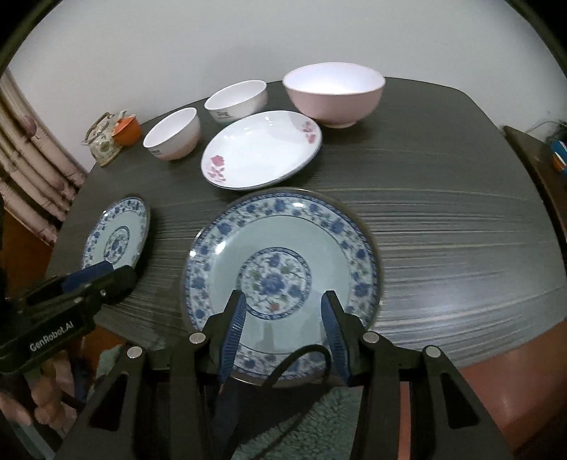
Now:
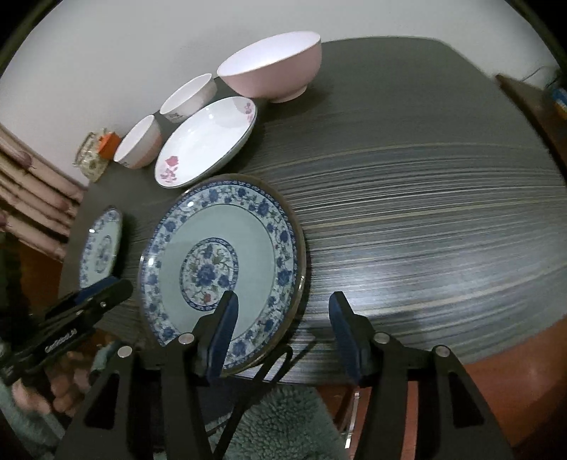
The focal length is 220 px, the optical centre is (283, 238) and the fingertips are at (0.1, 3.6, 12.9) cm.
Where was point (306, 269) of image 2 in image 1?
[384, 283]
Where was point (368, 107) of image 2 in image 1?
[411, 150]
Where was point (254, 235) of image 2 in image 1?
[328, 250]
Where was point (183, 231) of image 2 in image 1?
[241, 236]
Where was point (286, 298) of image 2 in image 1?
[366, 307]
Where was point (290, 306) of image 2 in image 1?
[372, 314]
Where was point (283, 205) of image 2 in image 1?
[361, 227]
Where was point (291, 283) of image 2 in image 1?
[371, 295]
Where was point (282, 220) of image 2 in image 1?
[359, 240]
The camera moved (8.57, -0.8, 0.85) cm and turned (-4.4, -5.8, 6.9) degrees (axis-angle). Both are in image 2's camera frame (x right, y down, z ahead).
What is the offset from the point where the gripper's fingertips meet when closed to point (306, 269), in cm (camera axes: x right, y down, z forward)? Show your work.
Match in image 1: (384, 283)
Lens distortion: too large to triangulate
Depth ≈ 16.6 cm
Right of the camera = (x - centre x) * depth / focal length = (306 - 283) * 16.6 / 220 = 1.7 cm
Down from the camera = (y - centre y) * depth / focal length = (269 - 238) * 16.6 / 220 = 2.3 cm
Offset = (right, down, depth) - fingertips = (1.7, 2.3, 16.6) - (0.1, 3.6, 12.9) = (1.6, -1.3, 3.7) cm
Between the fingers? no
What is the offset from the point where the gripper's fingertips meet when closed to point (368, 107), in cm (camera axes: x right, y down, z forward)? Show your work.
Match in image 1: (411, 150)
Lens distortion: too large to triangulate
Depth ≈ 20.9 cm
Right of the camera ≈ 9.9 cm
Down from the camera ≈ -15.4 cm
Offset = (right, down, depth) - fingertips = (9.9, -15.4, 20.9) - (0.1, 3.6, 12.9) = (9.8, -19.0, 8.0) cm
Between the fingers? no
